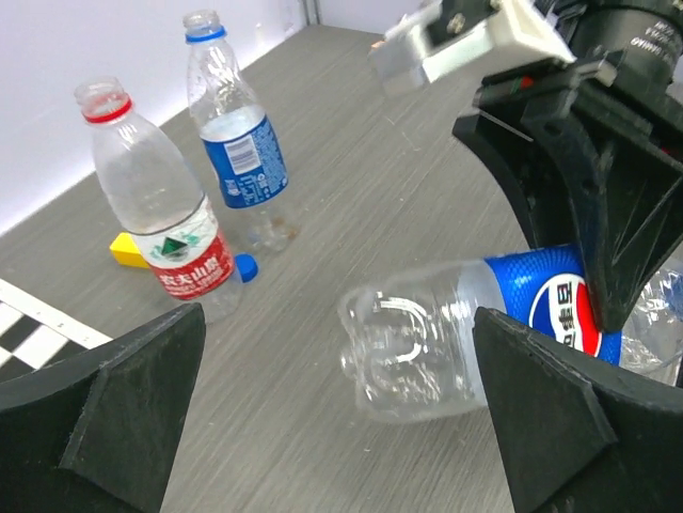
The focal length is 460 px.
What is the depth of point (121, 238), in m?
0.495
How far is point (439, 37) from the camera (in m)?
0.178
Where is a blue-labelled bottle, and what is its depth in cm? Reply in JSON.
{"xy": [227, 112], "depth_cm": 37.7}
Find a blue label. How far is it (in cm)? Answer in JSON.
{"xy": [247, 157], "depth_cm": 40.5}
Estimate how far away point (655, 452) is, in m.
0.063
